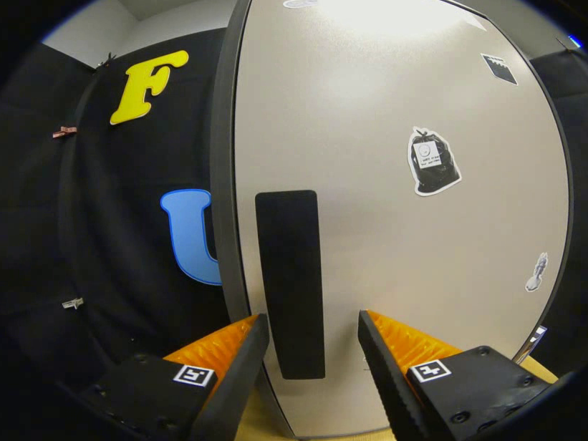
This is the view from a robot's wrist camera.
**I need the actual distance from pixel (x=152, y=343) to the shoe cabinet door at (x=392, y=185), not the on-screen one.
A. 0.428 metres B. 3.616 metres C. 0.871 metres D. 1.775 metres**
C

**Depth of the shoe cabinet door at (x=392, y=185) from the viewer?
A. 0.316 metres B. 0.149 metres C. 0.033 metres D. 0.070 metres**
B

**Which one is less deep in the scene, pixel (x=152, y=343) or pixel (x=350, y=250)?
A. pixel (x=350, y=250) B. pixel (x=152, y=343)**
A

